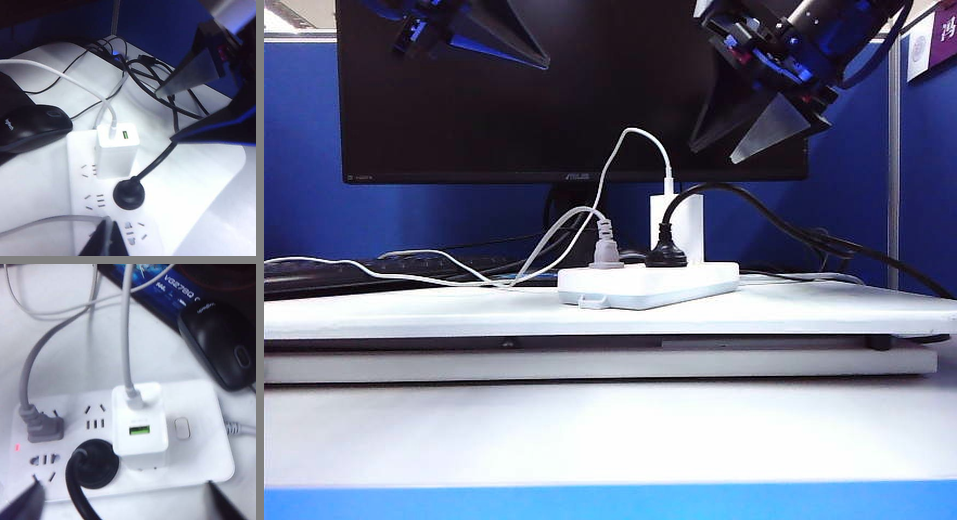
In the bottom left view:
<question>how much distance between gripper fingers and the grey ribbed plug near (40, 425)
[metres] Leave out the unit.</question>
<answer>0.127</answer>
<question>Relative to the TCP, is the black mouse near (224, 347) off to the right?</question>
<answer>yes</answer>
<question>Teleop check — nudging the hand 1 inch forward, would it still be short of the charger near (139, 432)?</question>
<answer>yes</answer>
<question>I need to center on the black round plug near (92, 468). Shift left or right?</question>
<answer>left</answer>
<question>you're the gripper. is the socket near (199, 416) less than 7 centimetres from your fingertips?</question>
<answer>no</answer>
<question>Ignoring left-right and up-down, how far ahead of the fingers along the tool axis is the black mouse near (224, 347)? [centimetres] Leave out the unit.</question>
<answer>16.3</answer>
